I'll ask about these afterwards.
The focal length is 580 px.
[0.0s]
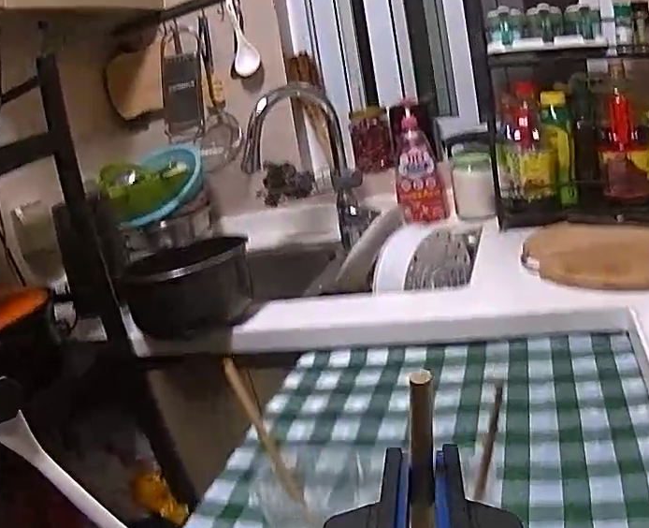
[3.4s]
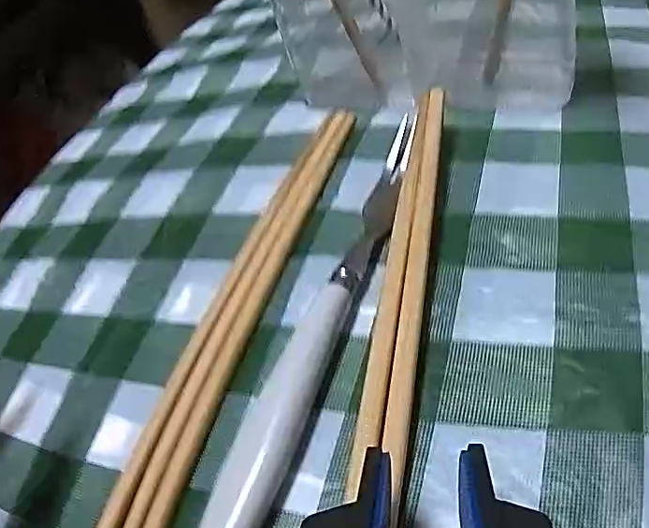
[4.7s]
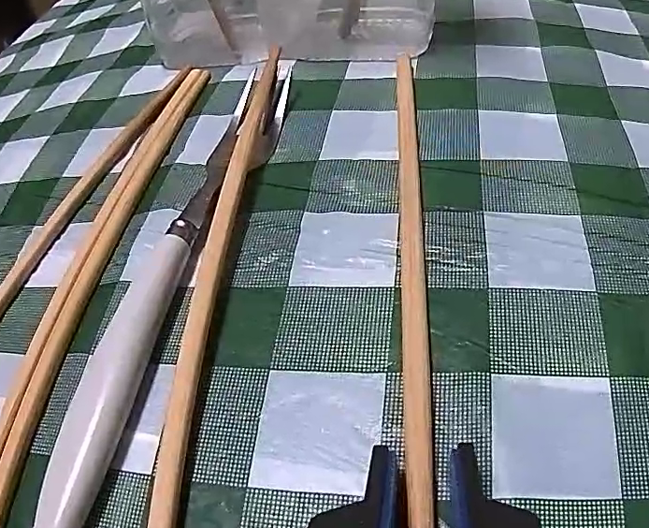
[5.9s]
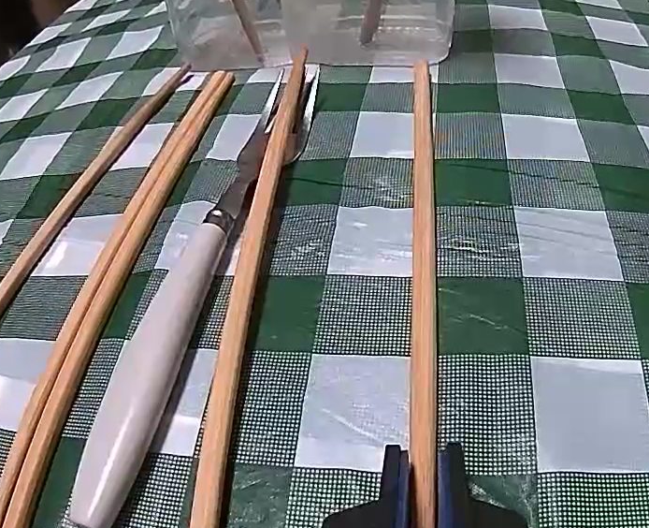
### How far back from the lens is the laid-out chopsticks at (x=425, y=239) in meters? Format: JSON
{"answer_m": 0.17}

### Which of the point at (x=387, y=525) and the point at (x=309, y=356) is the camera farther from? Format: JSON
{"answer": "point at (x=309, y=356)"}

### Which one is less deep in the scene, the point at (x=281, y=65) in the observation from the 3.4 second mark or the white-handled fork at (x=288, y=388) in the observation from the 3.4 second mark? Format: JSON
{"answer": "white-handled fork at (x=288, y=388) in the observation from the 3.4 second mark"}

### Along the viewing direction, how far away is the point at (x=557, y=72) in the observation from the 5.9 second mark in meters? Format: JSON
{"answer_m": 0.24}

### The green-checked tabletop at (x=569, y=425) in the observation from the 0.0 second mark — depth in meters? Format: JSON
{"answer_m": 0.56}

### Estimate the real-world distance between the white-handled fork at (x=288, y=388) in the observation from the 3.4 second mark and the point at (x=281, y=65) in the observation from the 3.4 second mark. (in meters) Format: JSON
{"answer_m": 0.25}

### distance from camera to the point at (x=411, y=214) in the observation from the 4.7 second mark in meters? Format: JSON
{"answer_m": 0.18}

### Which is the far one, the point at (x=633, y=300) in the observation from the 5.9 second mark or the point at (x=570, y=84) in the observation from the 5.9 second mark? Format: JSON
{"answer": "point at (x=570, y=84) in the observation from the 5.9 second mark"}

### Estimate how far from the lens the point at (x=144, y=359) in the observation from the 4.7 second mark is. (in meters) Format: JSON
{"answer_m": 0.15}

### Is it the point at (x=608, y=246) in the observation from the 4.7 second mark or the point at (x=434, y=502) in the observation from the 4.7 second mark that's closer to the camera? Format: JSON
{"answer": "point at (x=434, y=502) in the observation from the 4.7 second mark"}

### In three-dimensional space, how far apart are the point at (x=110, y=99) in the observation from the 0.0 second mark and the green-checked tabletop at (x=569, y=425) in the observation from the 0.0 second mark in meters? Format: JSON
{"answer_m": 1.40}

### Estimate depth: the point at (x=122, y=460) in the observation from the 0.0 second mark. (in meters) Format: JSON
{"answer_m": 1.03}

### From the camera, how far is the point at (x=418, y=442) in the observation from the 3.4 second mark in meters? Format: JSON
{"answer_m": 0.15}

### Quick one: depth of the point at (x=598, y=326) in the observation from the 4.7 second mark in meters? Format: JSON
{"answer_m": 0.14}

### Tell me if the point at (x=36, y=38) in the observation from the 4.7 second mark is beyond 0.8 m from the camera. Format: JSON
{"answer": false}

